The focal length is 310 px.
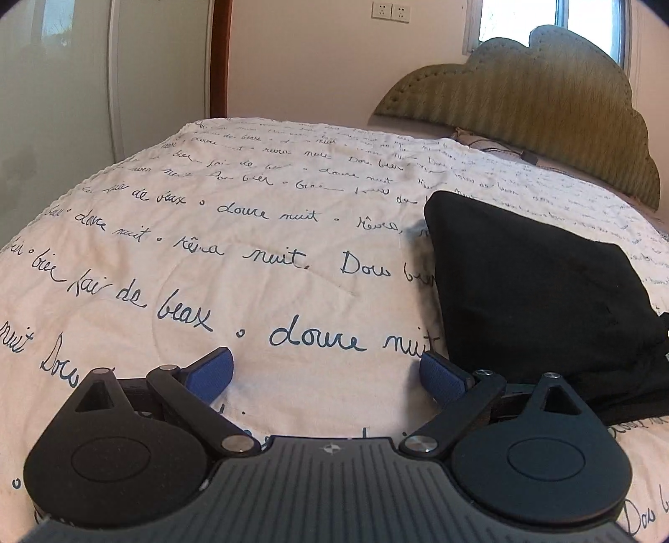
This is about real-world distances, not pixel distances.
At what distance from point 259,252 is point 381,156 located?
1.054 ft

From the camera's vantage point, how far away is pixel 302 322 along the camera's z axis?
16.6 centimetres

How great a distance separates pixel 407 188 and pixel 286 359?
0.886 ft

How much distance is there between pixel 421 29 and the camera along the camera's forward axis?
1.029 metres

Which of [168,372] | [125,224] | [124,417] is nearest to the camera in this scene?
[124,417]

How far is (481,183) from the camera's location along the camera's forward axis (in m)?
0.421

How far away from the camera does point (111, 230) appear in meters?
0.214

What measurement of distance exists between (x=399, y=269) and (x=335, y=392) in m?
0.113

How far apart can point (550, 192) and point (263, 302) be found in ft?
1.915

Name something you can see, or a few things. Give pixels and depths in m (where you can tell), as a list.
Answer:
- glass wardrobe door [63, 104]
- white bedspread [259, 258]: 0.209 m

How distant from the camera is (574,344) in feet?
0.397

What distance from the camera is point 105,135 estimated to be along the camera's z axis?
2.036 feet

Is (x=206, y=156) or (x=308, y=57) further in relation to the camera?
(x=308, y=57)

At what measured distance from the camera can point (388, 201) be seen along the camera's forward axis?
12.06 inches

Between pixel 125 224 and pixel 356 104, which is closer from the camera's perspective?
pixel 125 224

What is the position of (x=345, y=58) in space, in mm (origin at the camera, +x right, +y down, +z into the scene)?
(70, -1013, 1155)

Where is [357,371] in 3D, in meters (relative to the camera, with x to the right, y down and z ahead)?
(0.013, 0.042, 0.143)

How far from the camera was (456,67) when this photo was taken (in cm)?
109.7
